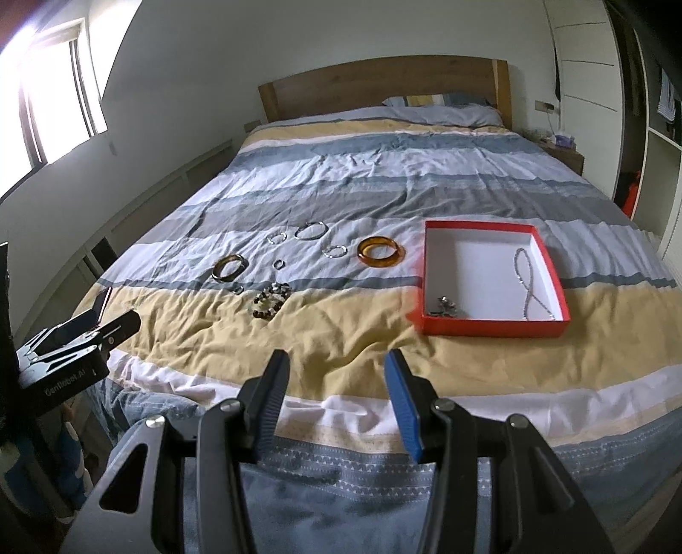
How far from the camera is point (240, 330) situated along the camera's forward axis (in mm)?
363

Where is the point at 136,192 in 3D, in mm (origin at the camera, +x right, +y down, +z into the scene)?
(-1238, -582, 1180)

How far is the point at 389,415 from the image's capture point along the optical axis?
247mm

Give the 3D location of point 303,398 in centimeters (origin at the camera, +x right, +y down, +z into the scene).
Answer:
(-3.8, 12.6, 27.6)

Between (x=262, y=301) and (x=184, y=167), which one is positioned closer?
(x=262, y=301)

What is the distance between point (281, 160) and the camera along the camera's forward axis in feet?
3.616

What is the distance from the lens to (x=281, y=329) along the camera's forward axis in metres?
0.359

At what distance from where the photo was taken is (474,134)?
1.017m

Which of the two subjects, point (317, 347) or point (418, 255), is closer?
point (317, 347)

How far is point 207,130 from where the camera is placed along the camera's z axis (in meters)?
1.658

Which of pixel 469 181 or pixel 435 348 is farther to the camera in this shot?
pixel 469 181

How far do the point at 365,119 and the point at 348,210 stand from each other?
110.6cm

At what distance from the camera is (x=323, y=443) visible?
0.224 m

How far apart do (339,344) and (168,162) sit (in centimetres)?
183.1

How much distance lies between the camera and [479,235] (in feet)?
1.321

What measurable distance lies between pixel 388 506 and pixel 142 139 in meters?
1.957

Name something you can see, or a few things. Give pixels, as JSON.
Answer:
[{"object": "thin silver bangle", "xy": [311, 230]}, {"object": "brown-green bangle", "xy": [229, 267]}, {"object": "nightstand", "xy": [562, 153]}, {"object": "amber bangle", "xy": [381, 252]}, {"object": "silver chain", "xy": [526, 280]}, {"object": "beaded bracelet", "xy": [270, 300]}]

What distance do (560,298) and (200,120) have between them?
7.585 ft
